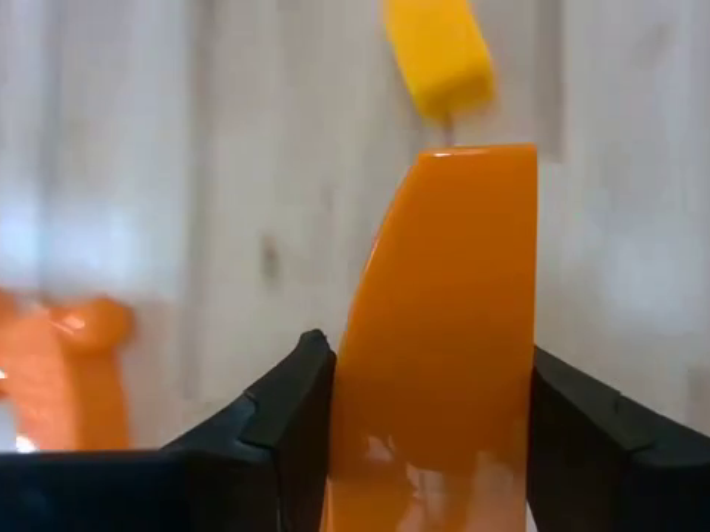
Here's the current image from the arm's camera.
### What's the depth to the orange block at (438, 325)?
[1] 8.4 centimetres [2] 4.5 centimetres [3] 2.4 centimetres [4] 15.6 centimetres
[1] 8.4 centimetres

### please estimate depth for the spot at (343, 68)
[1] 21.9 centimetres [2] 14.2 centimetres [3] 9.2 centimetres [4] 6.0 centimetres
[1] 21.9 centimetres

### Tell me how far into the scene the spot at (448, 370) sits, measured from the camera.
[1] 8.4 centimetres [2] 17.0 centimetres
[1] 8.4 centimetres

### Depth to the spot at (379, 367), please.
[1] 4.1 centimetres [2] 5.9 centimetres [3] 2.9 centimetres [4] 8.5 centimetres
[4] 8.5 centimetres

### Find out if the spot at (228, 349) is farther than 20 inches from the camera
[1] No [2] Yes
[1] No

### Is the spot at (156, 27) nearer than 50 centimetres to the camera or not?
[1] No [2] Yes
[2] Yes

